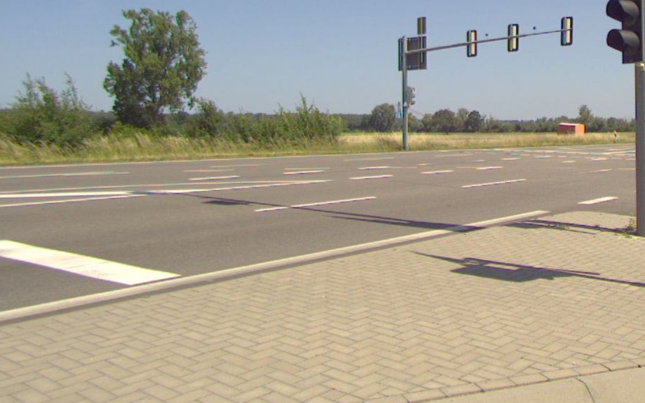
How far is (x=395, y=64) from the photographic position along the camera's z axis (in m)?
39.4

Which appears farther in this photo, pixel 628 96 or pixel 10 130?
pixel 10 130

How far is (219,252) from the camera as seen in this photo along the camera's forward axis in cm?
789

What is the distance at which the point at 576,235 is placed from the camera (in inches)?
304

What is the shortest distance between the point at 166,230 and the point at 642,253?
585 cm

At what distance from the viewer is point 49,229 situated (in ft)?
31.7

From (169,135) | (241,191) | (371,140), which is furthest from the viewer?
(371,140)

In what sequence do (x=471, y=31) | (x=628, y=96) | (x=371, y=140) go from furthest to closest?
(x=371, y=140)
(x=471, y=31)
(x=628, y=96)

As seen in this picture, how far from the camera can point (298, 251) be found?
7925 millimetres

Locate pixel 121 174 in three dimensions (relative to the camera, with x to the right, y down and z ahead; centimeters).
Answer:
(-459, -65, 1792)

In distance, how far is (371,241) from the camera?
847cm

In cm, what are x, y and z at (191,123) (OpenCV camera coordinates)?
(-563, -336, 3307)

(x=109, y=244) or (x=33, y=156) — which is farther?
(x=33, y=156)

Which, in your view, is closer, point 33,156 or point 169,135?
point 33,156

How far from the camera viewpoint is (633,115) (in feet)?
26.2

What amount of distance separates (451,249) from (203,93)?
27.9 meters

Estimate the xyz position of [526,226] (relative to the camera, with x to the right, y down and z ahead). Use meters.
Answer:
(2.44, 0.31, 8.26)

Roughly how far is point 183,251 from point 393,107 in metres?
31.9

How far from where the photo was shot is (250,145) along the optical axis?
32.3m

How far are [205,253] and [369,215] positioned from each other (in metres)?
3.26

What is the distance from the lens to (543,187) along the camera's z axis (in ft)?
48.2

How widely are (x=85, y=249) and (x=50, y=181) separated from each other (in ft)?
28.1

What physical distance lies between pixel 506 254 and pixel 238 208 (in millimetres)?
5723
